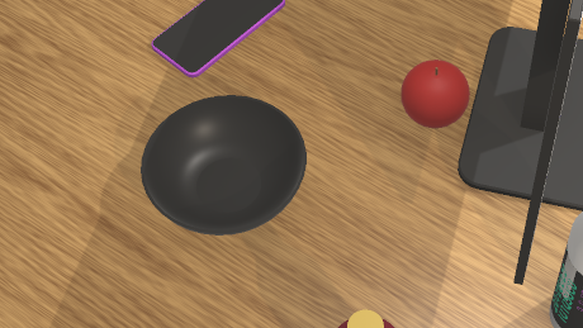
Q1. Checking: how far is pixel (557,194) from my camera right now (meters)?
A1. Estimated at 1.127 m.

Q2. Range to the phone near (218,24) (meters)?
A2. I'd estimate 1.285 m.

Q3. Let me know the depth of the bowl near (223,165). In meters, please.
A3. Maybe 1.182 m.

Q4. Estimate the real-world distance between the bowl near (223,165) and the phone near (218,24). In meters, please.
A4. About 0.191 m apart.

